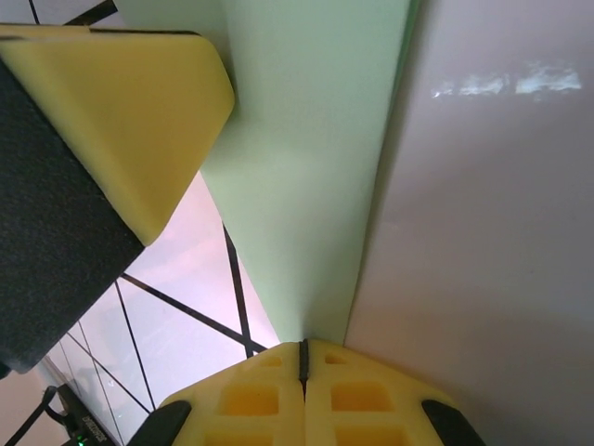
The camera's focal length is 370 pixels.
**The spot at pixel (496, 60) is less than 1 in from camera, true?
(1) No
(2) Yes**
1

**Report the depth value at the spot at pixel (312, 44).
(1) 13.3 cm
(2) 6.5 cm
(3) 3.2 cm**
2

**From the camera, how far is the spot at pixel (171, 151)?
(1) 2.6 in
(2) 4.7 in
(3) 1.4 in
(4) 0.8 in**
1

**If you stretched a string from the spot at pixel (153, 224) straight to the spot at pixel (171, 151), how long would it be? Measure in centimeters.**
1.3 cm

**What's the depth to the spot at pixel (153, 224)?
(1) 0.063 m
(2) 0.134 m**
1

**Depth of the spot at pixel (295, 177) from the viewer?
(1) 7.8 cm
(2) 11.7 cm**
1

